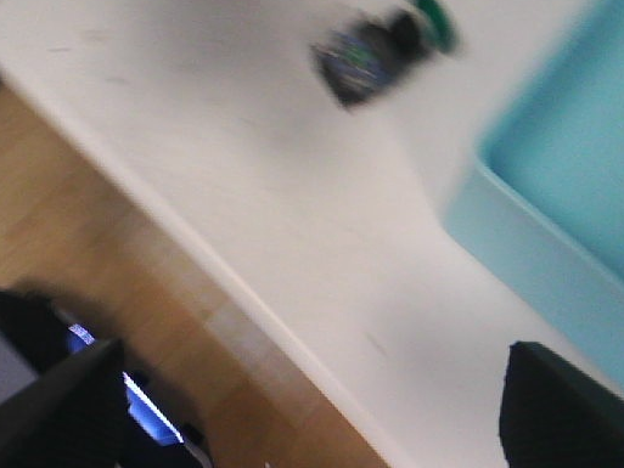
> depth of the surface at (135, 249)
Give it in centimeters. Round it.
110 cm
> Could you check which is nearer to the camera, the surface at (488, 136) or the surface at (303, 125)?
the surface at (488, 136)
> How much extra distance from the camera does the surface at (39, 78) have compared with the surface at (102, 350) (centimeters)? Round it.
26 cm
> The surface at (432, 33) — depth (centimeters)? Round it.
35 cm
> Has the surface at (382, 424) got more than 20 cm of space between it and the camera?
yes
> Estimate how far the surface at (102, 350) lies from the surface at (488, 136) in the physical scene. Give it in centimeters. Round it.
20 cm
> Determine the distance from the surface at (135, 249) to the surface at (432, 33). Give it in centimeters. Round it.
86 cm
